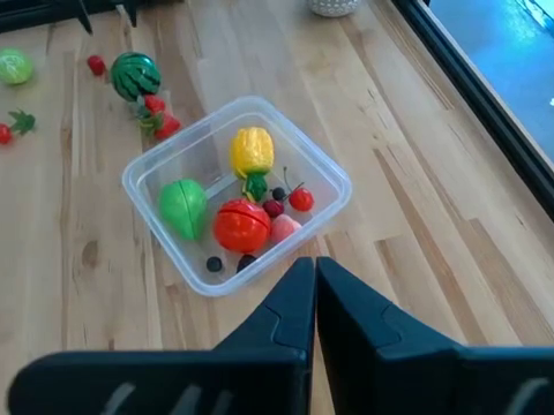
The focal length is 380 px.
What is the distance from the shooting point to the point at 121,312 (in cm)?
36.2

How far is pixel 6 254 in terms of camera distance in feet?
1.31

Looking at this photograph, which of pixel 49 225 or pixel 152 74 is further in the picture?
pixel 152 74

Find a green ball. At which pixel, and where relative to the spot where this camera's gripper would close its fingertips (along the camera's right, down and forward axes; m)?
(182,208), offset (-0.103, -0.018, 0.262)

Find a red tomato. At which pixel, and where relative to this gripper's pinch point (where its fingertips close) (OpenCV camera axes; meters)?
(241,225), offset (-0.044, -0.003, 0.241)

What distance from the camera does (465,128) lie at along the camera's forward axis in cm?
45.0

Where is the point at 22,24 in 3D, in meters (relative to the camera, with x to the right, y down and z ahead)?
(-0.395, -0.283, 0.584)

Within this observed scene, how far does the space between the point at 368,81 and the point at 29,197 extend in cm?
43.7

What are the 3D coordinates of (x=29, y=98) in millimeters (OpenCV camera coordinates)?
(-336, -148, 512)

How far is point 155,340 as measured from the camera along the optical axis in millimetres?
348

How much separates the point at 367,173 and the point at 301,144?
8.3cm

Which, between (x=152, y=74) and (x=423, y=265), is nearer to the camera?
(x=423, y=265)

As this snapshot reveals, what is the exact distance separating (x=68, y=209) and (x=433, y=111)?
44.5cm

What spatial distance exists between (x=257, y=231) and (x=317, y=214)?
6.1 centimetres

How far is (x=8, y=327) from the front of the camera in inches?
14.19

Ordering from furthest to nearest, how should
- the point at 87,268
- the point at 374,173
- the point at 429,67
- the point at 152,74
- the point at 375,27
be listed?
the point at 375,27
the point at 429,67
the point at 152,74
the point at 374,173
the point at 87,268

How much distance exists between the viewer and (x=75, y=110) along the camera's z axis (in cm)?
49.7

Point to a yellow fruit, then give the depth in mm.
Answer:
(251, 150), 391 mm

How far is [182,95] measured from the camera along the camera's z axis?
0.50m

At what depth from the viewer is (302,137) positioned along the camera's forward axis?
0.43 m
